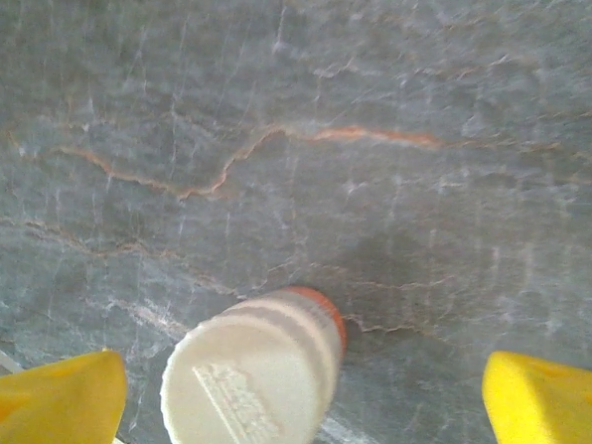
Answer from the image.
Operator: Guess how far the point at <74, 228> is from the lens.
Options: 11.2 in | 7.9 in
Robot: 7.9 in
Operator: What is the distance between the camera and the small white-capped bottle at <249, 376>?
Options: 2.2 in | 3.6 in
Robot: 3.6 in
Operator: How far into the scene is the point at <279, 412>, counting from the camera?
Options: 5.0 in | 3.5 in
Robot: 3.5 in
Operator: From the camera, how far is the point at <542, 208>?
Options: 12.0 in | 6.3 in | 22.8 in | 43.4 in
Robot: 6.3 in
Operator: Not the pixel distance, the real one: how far is the point at <129, 235> from the point at <542, 208>?
Options: 14.5 in | 7.5 in | 54.3 in | 28.0 in
Robot: 7.5 in
